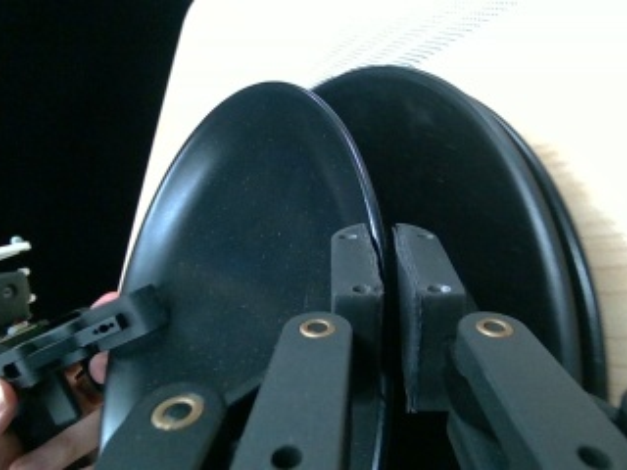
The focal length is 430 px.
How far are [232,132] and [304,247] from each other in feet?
0.244

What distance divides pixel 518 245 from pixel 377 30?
16.8 centimetres

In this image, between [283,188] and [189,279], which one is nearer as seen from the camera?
[283,188]

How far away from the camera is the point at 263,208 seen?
0.193m

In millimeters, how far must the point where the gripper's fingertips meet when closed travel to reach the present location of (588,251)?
59

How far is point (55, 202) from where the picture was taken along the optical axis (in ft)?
2.670

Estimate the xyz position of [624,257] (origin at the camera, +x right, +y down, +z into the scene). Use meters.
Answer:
(0.081, 0.006, 0.104)

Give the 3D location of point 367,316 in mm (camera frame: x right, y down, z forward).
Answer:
(10, 15, 76)

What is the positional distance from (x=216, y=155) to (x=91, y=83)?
32.12 inches

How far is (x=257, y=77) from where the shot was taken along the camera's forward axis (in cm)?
35.3

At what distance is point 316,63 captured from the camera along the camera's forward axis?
27.2cm

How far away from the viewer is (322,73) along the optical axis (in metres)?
0.263

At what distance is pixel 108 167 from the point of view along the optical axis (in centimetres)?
87.4

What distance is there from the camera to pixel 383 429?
8.1 cm

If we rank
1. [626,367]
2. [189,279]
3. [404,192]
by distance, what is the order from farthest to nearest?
[189,279] → [404,192] → [626,367]

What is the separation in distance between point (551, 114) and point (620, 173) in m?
0.031

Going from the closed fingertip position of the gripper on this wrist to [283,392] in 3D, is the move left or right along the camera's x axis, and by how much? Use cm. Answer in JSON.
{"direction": "left", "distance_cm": 2.1}

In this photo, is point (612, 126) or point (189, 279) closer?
point (612, 126)

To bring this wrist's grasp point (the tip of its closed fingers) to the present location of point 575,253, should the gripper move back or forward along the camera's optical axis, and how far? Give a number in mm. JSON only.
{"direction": "back", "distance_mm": 20}

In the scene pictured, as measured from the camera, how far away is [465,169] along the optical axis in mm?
118

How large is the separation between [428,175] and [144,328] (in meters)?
0.169

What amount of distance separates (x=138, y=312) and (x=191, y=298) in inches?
1.08

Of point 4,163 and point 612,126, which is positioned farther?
point 4,163

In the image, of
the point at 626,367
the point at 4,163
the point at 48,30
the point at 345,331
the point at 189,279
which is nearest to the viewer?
the point at 345,331

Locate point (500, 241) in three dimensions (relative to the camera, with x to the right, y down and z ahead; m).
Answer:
(0.049, 0.002, 0.109)

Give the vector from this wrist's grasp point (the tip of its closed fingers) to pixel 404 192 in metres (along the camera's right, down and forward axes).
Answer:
(0.013, -0.020, 0.028)

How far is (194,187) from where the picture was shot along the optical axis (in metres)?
0.230
